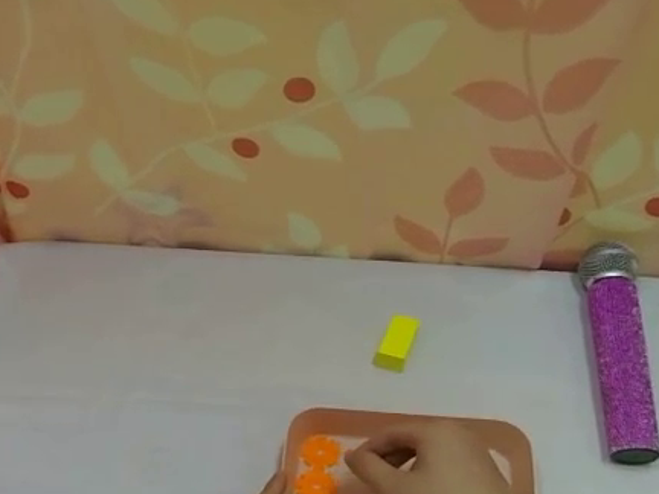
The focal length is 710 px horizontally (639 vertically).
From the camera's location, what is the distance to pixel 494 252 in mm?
707

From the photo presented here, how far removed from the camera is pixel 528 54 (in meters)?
0.546

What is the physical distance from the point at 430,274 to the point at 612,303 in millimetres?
166

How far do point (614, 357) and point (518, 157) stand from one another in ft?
0.655

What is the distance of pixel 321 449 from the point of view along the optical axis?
56.7 centimetres

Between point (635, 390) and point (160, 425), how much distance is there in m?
0.388

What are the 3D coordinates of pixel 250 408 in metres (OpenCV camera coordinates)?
(-0.067, 0.152, 0.591)

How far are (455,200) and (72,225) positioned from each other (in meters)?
0.384

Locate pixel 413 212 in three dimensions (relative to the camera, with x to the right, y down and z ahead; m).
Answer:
(0.077, -0.033, 0.685)

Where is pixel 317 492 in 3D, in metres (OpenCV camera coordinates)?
(-0.009, 0.213, 0.536)

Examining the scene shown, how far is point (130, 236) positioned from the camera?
0.749 meters

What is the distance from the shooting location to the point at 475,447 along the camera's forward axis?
17.75 inches

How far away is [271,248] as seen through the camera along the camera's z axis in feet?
2.389

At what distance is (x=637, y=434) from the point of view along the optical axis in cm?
55.7

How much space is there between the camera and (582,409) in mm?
603

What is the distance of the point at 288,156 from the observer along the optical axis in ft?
2.080
